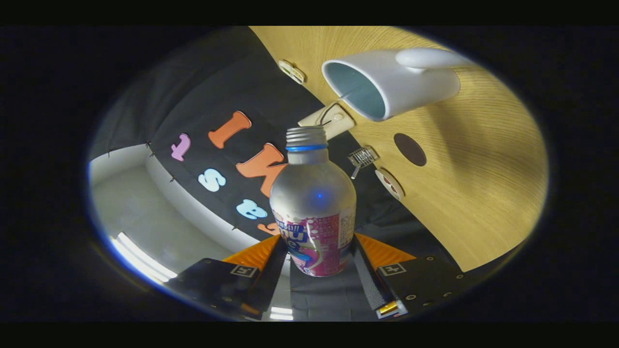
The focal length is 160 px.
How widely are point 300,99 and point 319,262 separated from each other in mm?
847

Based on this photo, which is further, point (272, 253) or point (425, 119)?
point (425, 119)

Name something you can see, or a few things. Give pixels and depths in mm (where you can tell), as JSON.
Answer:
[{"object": "black cloth wall", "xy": [217, 96], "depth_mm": 667}, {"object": "white cup", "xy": [387, 84], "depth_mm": 68}, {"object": "bottle", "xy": [313, 203], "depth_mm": 97}, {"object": "small wire clip", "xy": [362, 157]}, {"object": "dark round coaster", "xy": [410, 149], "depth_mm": 267}, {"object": "round white fitting", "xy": [389, 184]}]

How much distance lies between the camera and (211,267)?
2.63 inches

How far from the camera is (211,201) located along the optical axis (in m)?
1.02

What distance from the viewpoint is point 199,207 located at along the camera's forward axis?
4.333ft

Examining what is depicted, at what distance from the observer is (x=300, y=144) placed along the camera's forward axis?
101mm

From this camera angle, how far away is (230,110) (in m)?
0.73

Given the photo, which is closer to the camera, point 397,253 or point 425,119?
point 397,253

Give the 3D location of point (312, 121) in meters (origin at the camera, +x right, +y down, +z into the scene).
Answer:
(-0.001, -0.220, 0.483)

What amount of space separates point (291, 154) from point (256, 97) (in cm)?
83.9

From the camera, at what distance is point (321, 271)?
4.95 inches

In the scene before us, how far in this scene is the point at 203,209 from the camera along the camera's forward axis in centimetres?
132.5

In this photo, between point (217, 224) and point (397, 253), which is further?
point (217, 224)

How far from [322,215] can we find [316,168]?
36mm

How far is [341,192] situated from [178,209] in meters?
2.16

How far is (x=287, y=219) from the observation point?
10.4 cm

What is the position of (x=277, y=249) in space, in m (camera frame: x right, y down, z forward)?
(-0.030, 0.067, 0.120)
